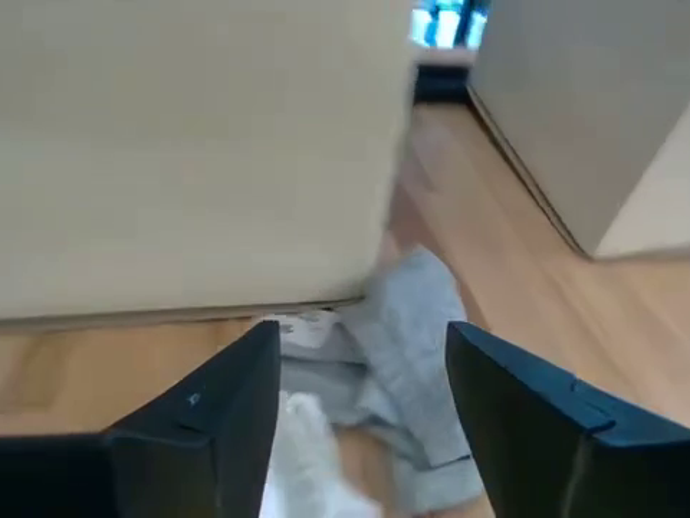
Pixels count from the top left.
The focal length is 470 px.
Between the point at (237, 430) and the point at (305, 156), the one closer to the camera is the point at (237, 430).
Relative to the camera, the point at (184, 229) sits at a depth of 9.8in.
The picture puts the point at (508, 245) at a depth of 15.6in.
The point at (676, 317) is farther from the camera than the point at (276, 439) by 4.4in.
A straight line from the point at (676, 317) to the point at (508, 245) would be 5.1in long.
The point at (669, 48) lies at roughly 11.4in from the camera.
